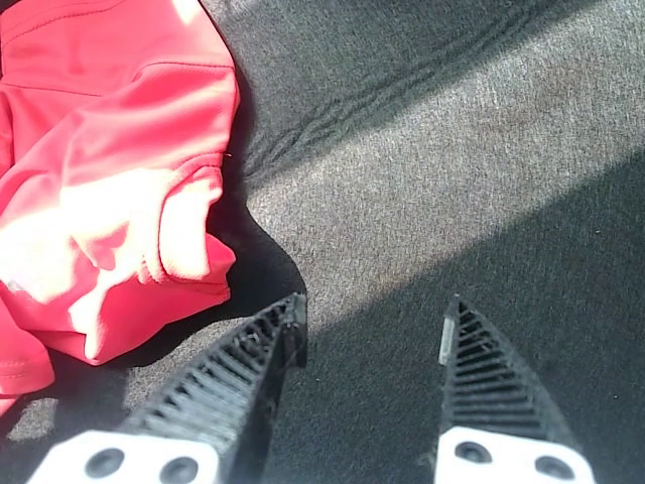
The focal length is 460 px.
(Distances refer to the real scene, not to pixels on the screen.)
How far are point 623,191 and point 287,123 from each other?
0.197m

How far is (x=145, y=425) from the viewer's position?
85 mm

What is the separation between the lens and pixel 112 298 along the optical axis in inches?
8.40

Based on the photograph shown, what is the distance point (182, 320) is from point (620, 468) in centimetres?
24.6

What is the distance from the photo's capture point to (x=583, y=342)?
0.819ft

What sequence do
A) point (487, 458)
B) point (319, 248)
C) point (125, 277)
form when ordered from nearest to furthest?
point (487, 458), point (125, 277), point (319, 248)

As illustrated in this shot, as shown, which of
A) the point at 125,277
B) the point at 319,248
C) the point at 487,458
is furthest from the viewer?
the point at 319,248

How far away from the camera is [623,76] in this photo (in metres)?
0.274

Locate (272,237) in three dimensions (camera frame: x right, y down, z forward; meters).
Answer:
(-0.026, 0.001, 0.261)

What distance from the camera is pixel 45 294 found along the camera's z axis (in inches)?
8.84

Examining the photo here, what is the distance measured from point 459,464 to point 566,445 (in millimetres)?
22

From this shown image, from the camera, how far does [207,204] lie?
0.747 feet

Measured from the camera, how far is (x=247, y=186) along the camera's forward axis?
0.871 ft

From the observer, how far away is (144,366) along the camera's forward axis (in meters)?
0.250

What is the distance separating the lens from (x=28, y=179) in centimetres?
23.3

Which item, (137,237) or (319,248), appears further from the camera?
(319,248)

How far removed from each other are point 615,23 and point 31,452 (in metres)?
0.416

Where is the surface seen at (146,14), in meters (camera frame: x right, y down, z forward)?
(-0.101, -0.131, 0.272)

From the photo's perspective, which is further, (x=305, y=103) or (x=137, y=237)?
(x=305, y=103)

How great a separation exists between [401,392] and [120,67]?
0.790 feet

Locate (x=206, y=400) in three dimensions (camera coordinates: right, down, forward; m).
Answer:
(-0.022, 0.033, 0.092)

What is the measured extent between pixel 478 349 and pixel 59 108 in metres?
0.256
